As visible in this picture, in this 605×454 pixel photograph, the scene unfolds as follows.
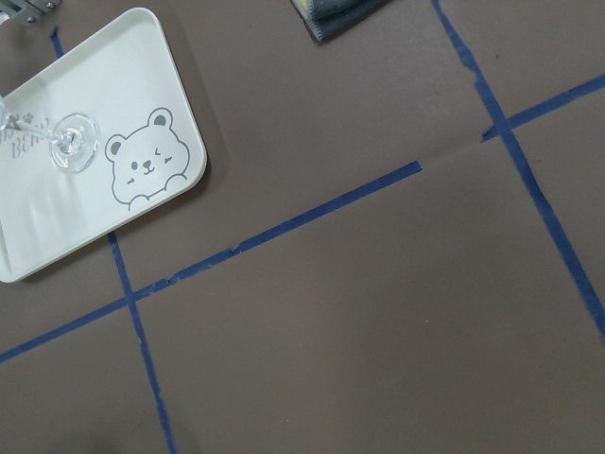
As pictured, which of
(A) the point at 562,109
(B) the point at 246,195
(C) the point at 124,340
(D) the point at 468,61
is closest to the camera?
(A) the point at 562,109

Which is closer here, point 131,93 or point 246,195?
point 246,195

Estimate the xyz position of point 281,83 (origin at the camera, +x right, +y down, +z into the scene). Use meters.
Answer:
(-0.022, -0.140, 0.430)

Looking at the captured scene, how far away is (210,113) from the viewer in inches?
17.86

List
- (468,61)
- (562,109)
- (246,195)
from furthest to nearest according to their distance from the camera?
1. (246,195)
2. (468,61)
3. (562,109)

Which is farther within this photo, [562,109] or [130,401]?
[130,401]

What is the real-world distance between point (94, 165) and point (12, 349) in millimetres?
237

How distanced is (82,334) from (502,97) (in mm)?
480

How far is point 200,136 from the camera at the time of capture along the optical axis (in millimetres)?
448

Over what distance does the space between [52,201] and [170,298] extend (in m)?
0.198

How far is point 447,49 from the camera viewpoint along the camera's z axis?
1.249 ft

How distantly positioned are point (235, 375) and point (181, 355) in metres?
0.063

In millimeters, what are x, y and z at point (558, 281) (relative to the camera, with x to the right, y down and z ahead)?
(196, 43, 336)

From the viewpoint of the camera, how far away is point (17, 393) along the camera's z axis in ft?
1.645

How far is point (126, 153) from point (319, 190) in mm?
229

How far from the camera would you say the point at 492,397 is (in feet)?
1.125

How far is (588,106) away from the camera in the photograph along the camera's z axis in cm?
34.1

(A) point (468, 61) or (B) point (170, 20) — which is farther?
(B) point (170, 20)

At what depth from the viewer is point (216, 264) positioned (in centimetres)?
43.4

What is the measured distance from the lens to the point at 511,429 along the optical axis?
0.336 metres

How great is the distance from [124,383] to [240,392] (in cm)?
13.5

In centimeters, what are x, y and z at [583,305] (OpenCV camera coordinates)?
(21.1, 6.0, 32.9)

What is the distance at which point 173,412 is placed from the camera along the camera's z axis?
0.433 meters
